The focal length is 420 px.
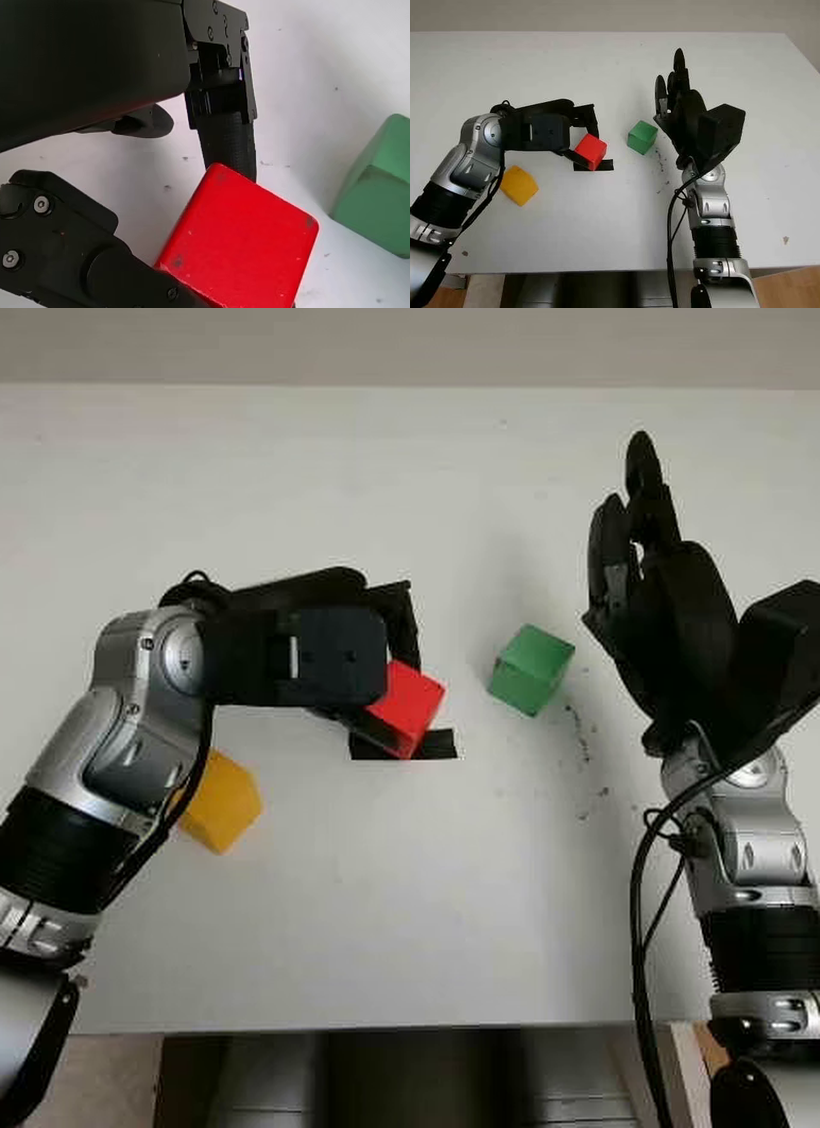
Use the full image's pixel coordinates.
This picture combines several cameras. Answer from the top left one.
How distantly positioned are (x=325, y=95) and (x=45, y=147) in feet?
0.668

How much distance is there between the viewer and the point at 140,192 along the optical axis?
0.225 m

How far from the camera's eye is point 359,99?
32.5cm

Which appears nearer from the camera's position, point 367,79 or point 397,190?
point 397,190

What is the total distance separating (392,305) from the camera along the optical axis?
0.225 m

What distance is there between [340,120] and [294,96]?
36mm

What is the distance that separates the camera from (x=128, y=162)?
9.23 inches

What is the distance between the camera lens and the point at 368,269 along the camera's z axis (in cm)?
23.5

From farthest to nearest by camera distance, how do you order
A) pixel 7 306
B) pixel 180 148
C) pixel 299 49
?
pixel 299 49, pixel 180 148, pixel 7 306

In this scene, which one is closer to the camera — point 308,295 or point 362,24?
point 308,295

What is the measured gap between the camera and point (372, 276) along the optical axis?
23.3cm

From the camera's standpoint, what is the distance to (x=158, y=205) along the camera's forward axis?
8.80 inches

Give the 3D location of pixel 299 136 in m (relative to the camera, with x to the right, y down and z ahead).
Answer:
(0.062, -0.011, 0.288)

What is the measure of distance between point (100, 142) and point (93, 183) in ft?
0.092

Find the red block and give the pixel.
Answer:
(238, 255)

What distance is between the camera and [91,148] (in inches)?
9.21

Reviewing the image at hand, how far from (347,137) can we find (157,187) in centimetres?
14.3

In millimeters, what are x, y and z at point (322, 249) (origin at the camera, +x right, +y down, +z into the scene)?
(64, 53, 235)
